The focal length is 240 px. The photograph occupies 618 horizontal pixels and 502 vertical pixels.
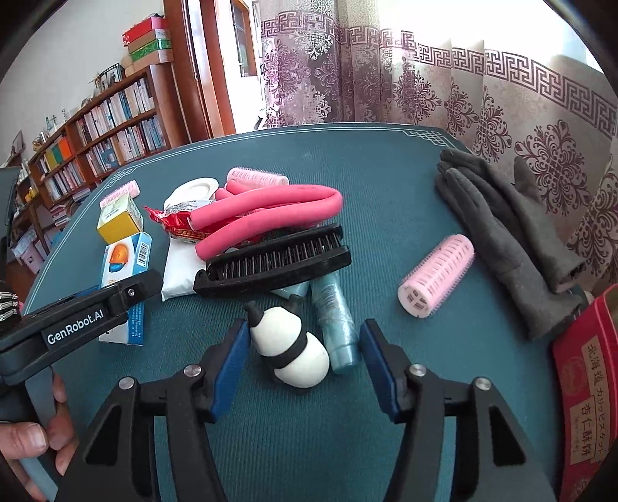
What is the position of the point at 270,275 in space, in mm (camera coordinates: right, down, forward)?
(-20, 7, 139)

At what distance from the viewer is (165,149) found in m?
1.053

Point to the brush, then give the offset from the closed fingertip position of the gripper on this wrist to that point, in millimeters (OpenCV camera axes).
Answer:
(274, 263), offset (-19, -37, 19)

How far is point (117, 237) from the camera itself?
0.206 meters

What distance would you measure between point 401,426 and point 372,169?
0.883 feet

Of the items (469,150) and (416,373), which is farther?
(469,150)

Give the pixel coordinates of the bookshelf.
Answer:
(104, 131)

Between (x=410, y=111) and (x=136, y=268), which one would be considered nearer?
(x=136, y=268)

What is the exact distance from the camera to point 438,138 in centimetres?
34.3

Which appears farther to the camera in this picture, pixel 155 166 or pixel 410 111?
pixel 410 111

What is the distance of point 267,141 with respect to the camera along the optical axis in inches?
14.07

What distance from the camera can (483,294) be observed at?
144 mm

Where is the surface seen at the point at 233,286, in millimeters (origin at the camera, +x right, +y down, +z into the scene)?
(-44, 14, 141)

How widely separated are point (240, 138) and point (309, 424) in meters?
0.441

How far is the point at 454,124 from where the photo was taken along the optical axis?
1.156 ft

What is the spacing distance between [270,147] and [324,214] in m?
0.237

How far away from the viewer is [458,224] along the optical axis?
0.645 feet

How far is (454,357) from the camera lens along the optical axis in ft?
0.390

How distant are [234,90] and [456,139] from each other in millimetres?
2677
